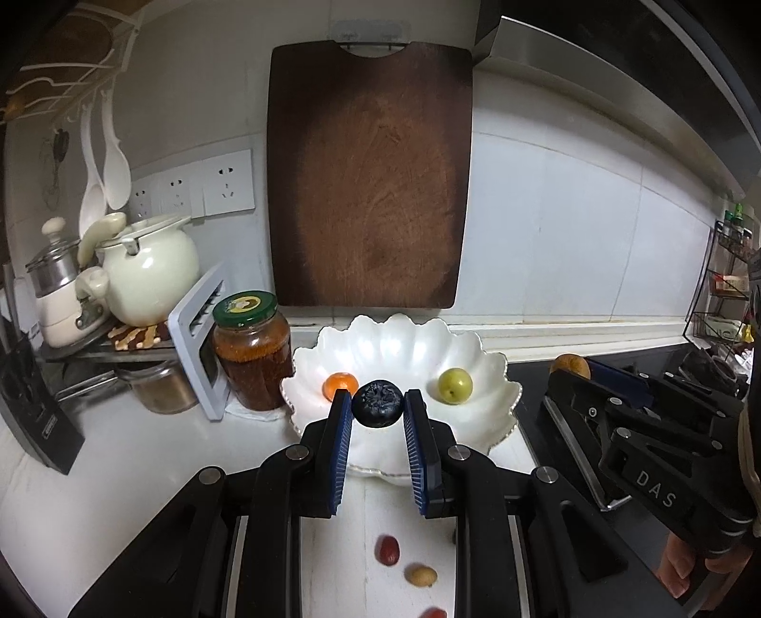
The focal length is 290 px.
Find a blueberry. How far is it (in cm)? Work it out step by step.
Position in the image: (376, 404)
Endpoints: (376, 380), (376, 428)
Size in the image = 428 - 380 = 48 px
Actual size ~ 2.1 cm
Depth = focal length * actual size / size in the image = 290 * 2.1 / 48 = 12.7 cm
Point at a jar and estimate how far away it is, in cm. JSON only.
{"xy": [252, 333], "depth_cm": 31.6}
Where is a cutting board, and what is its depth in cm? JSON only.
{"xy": [368, 140], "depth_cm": 31.8}
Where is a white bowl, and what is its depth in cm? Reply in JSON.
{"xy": [410, 355], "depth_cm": 45.6}
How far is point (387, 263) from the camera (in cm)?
40.1
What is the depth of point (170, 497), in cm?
23.1
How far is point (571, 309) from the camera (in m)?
0.49
